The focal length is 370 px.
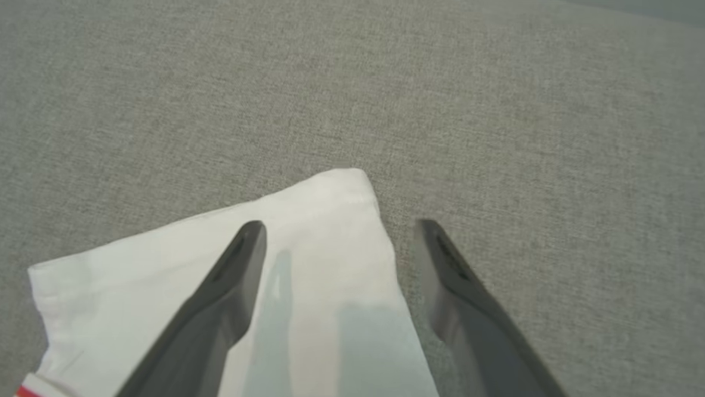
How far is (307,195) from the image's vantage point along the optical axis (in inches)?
5.96

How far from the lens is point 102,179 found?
0.154 metres

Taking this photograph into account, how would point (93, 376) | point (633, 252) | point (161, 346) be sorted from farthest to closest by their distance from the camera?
point (633, 252) → point (93, 376) → point (161, 346)

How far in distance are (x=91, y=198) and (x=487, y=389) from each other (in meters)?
0.164

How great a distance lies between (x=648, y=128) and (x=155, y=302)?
220 mm

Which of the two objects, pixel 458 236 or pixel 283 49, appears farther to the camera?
pixel 283 49

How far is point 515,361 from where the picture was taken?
0.067m

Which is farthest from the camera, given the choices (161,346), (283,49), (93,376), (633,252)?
(283,49)

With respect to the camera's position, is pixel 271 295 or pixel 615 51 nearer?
pixel 271 295

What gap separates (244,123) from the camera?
16.5 cm

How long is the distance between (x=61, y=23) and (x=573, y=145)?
26.4 centimetres

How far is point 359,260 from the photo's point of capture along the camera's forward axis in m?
0.143

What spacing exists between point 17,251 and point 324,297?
13.2cm

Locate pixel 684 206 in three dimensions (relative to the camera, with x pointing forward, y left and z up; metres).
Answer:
(0.157, -0.134, -0.003)

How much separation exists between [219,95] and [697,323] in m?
0.213

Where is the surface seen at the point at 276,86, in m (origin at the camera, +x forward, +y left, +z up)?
(0.173, 0.036, 0.052)

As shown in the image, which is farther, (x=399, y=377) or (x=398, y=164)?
(x=398, y=164)

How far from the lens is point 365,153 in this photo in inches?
6.34

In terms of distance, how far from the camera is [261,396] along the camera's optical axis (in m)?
0.128

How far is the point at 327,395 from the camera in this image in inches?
5.09

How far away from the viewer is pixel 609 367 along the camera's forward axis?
0.442ft

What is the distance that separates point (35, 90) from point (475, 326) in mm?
221

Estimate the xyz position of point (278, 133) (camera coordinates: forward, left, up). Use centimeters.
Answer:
(16.4, 3.3, 2.9)
